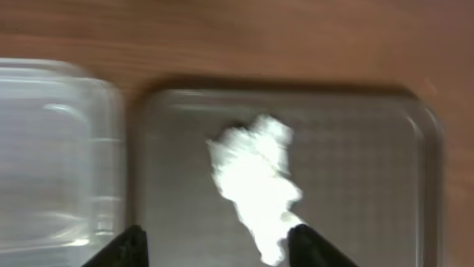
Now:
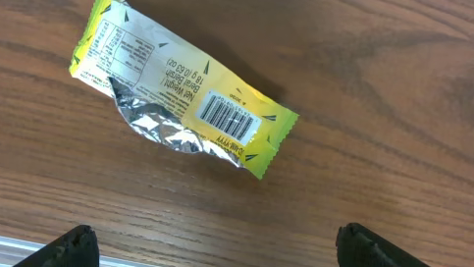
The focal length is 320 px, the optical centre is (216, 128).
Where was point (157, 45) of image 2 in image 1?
out of view
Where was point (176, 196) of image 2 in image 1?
out of view
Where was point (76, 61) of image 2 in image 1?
out of view
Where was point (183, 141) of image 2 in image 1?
out of view
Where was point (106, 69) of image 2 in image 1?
out of view
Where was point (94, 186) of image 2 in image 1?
out of view
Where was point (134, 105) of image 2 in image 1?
out of view
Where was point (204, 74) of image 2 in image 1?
out of view
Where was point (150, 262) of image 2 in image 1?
out of view
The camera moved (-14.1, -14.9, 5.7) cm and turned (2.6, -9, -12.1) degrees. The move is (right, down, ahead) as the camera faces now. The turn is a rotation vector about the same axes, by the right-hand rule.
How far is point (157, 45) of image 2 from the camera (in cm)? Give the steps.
In image 1: out of view, so can't triangulate
Depth ≈ 17.0 cm
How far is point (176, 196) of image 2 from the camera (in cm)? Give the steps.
In image 1: out of view, so can't triangulate
Depth ≈ 19.4 cm
